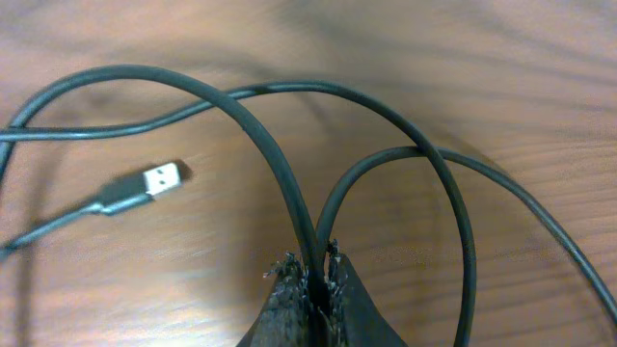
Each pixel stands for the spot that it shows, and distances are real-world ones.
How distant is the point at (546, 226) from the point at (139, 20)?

22.3 centimeters

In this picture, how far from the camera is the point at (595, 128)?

17.0 centimeters

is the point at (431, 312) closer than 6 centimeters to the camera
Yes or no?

no

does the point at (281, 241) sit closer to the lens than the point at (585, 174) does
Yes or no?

yes

